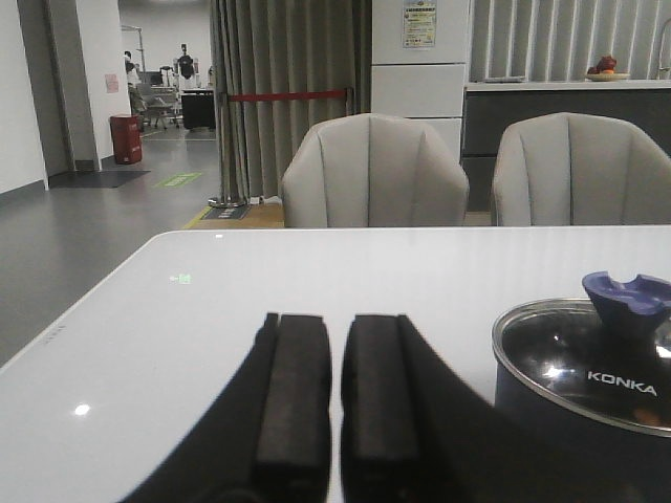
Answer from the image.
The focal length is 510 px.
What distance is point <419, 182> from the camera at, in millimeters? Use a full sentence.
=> The camera sees point <419, 182> at a depth of 1358 millimeters.
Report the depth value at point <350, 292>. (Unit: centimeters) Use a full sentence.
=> The camera sees point <350, 292> at a depth of 67.0 centimeters.
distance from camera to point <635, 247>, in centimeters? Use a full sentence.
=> From where the picture was taken, point <635, 247> is about 82.5 centimeters away.
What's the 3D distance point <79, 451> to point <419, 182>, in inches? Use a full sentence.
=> As the crow flies, point <79, 451> to point <419, 182> is 42.8 inches.
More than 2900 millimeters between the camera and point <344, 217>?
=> No
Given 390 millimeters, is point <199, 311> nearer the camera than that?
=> No
